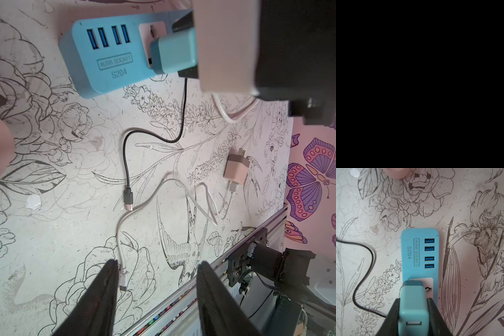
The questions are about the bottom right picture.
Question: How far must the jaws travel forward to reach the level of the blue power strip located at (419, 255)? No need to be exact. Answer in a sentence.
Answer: Moving straight along its axis, the tool tip reaches the level of the blue power strip located at (419, 255) after 4 cm.

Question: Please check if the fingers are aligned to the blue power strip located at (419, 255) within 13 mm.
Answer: no

